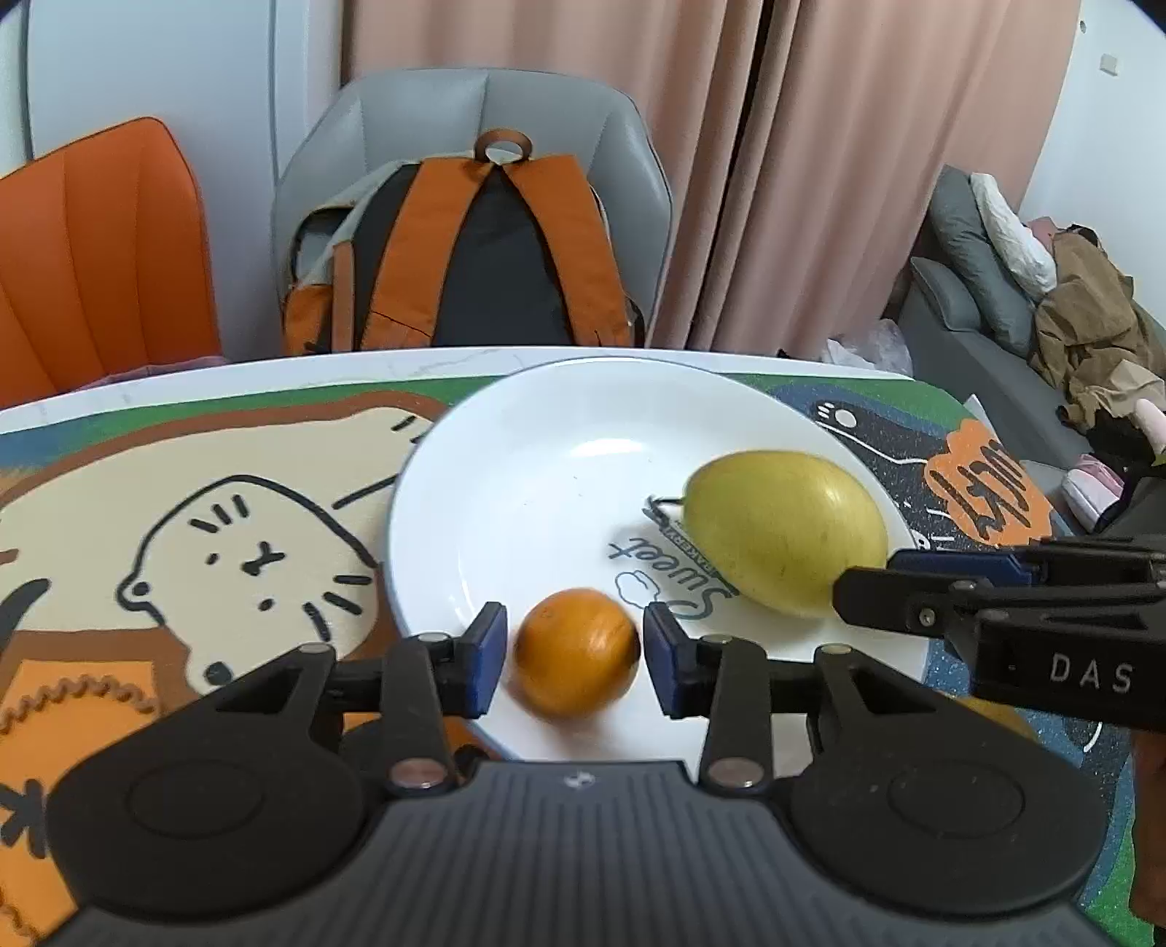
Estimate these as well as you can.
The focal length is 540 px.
**Question:** From the viewpoint of someone standing in front of the camera but facing away from the lens, on which side, right or left, does the small orange fruit at (576, 653) sit relative to the yellow-green oval fruit at (784, 532)?
**Answer:** left

**Question:** Suppose someone rolled the small orange fruit at (576, 653) directly at the yellow-green oval fruit at (784, 532). Would it head toward the right or left of the photo?
**Answer:** right

